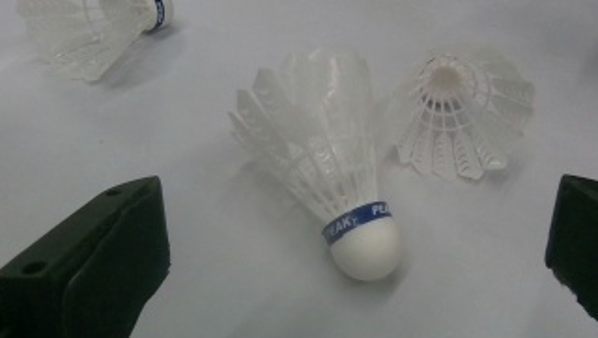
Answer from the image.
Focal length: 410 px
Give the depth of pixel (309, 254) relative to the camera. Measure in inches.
6.2

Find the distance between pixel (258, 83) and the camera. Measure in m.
0.147

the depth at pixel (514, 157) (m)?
0.205

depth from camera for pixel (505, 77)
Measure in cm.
17.8

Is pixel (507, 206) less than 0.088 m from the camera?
Nope.

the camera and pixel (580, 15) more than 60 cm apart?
Nope.

